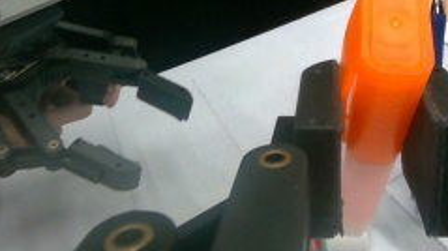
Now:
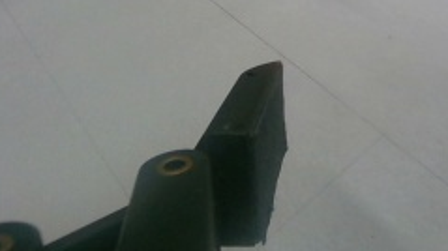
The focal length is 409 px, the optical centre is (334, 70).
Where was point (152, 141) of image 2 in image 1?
out of view
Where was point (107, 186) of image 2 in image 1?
out of view
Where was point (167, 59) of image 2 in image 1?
out of view
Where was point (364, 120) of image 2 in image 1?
out of view
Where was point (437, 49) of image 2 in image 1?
out of view
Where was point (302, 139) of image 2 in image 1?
out of view
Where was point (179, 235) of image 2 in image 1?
on the gripper
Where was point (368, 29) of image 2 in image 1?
out of view
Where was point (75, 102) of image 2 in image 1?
out of view
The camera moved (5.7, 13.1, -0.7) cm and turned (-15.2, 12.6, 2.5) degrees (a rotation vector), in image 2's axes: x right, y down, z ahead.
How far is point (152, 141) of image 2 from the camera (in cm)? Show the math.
Same point in image 1: out of view, so can't triangulate
Depth by eye ≈ 17.7 cm
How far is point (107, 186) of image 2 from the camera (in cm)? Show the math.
Same point in image 1: out of view, so can't triangulate
Depth by eye ≈ 16.4 cm
